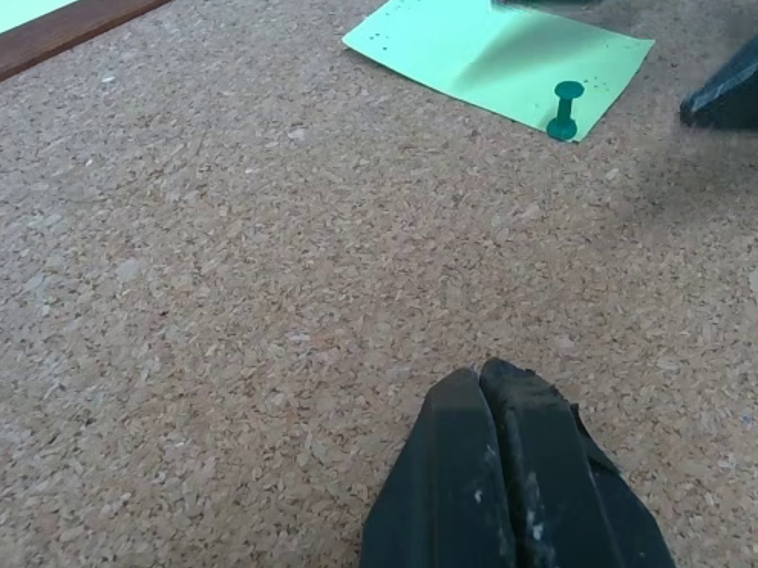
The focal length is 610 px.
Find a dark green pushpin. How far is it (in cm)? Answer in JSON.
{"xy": [562, 126], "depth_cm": 15.4}
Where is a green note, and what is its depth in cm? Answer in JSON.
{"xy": [487, 55], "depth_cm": 17.3}
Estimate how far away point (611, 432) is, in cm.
10.3
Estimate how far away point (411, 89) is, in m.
0.163
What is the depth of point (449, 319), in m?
0.117
